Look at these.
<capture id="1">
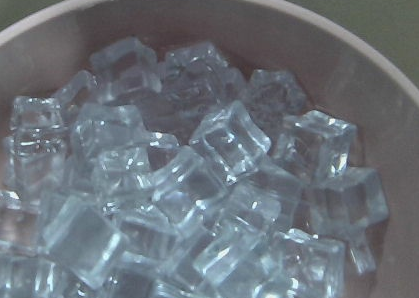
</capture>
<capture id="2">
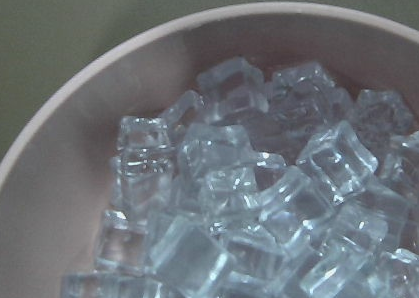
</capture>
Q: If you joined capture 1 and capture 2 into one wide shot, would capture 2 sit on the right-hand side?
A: No.
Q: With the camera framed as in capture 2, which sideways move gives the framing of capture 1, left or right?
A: Right.
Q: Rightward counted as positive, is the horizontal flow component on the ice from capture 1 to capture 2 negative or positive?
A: Positive.
